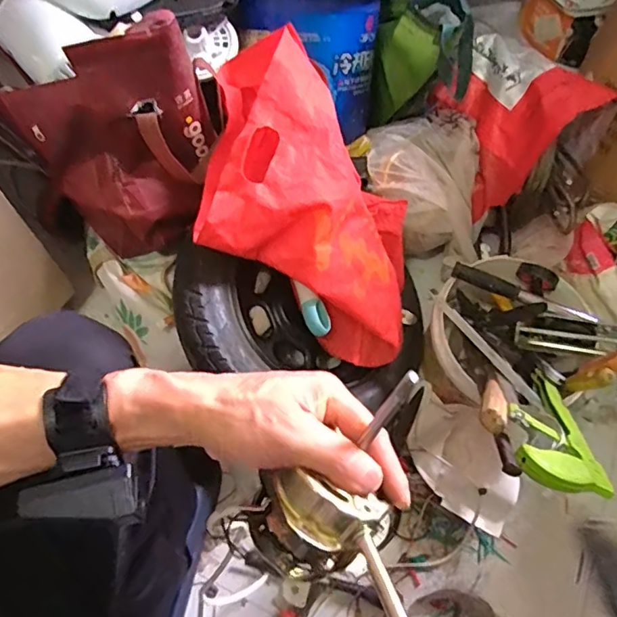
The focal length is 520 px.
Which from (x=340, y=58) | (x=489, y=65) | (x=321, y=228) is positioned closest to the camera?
(x=321, y=228)

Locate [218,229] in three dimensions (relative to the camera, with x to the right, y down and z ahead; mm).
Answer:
(-106, -93, 612)

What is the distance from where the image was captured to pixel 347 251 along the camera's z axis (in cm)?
66.5

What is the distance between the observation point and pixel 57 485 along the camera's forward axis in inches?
12.28

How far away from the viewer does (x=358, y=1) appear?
77.7cm

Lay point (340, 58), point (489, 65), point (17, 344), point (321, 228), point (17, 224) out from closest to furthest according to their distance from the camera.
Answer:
point (17, 344) → point (321, 228) → point (17, 224) → point (340, 58) → point (489, 65)

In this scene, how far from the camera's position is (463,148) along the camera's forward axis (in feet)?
2.824

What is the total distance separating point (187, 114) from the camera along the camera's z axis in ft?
2.115

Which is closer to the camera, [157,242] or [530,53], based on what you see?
[157,242]

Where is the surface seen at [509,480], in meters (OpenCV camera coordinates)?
(0.273, 0.234, 0.709)

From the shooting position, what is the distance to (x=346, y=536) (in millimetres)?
300

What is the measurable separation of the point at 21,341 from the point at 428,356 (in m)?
0.589

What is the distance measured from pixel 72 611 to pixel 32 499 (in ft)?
0.355

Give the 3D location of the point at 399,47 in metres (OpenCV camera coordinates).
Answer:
(0.142, -0.408, 0.815)

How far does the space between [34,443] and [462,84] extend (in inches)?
32.08

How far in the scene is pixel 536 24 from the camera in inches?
43.63

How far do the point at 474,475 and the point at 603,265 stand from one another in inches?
14.41

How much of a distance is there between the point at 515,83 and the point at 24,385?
2.662 feet

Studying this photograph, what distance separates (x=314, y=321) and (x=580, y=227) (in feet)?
1.584

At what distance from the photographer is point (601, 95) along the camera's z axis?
2.453 ft

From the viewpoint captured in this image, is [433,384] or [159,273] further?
[433,384]

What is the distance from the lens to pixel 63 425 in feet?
1.012
